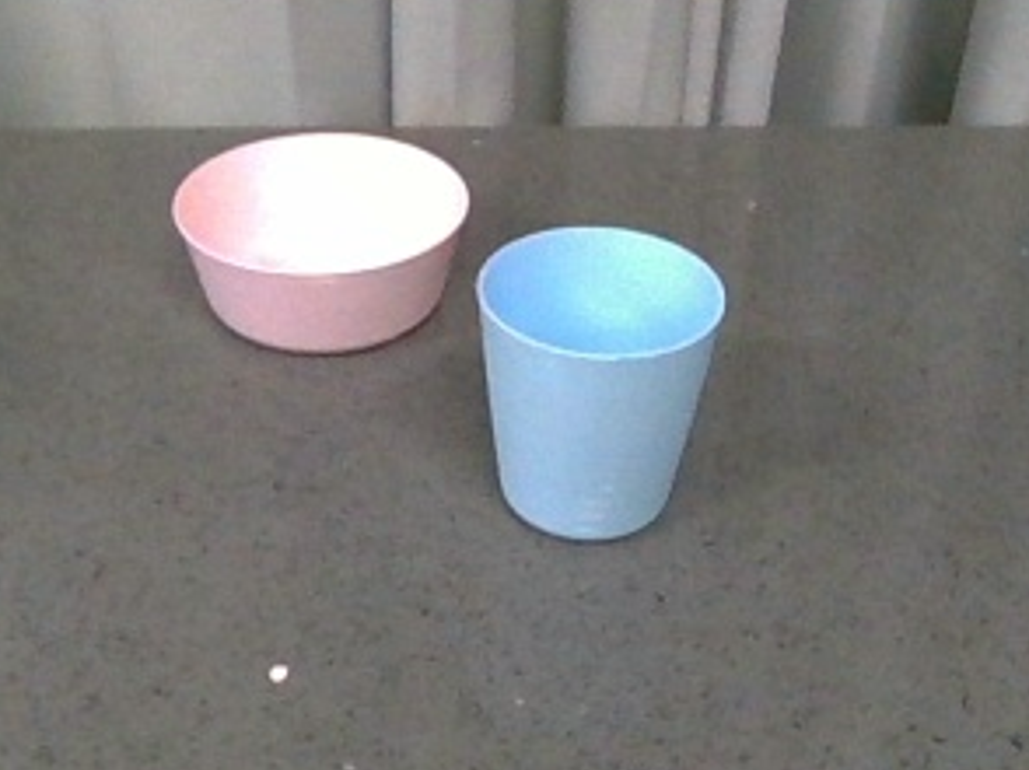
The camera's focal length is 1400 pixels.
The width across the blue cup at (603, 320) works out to 6.6 cm.
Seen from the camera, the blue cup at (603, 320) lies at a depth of 48.0 cm.
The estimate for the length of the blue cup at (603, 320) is 10.3 cm.
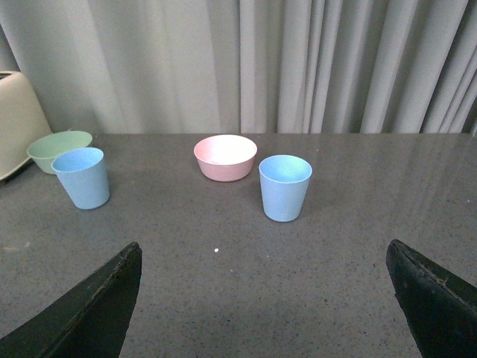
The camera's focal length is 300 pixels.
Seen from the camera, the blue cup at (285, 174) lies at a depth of 47.8 cm.
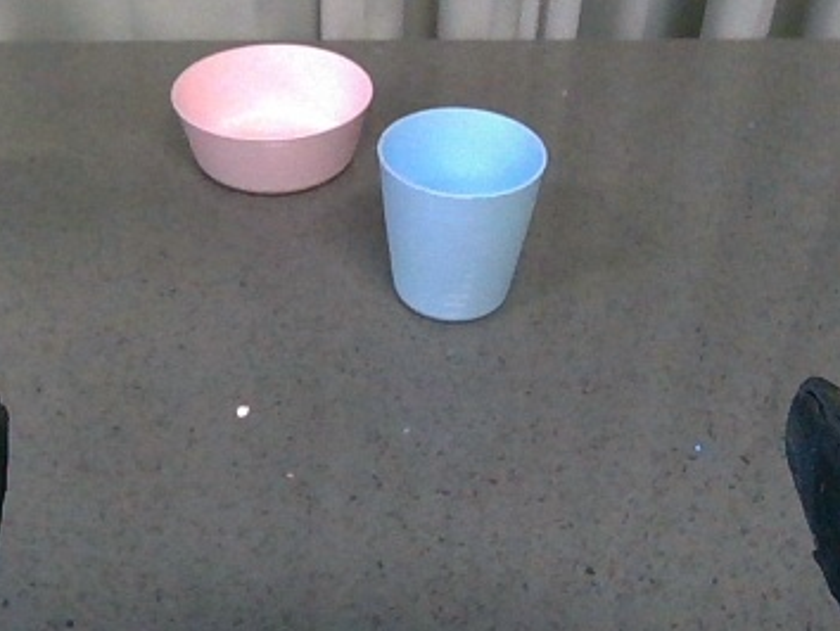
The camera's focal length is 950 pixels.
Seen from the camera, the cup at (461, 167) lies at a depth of 47.8 cm.
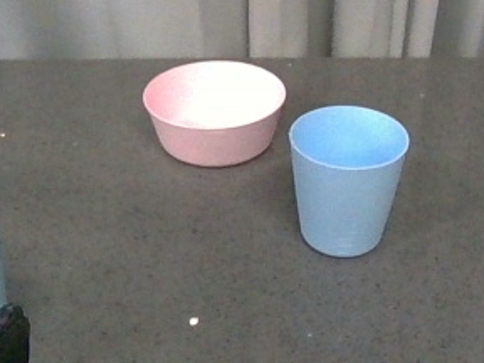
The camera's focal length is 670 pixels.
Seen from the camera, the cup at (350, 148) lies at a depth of 47.8 cm.
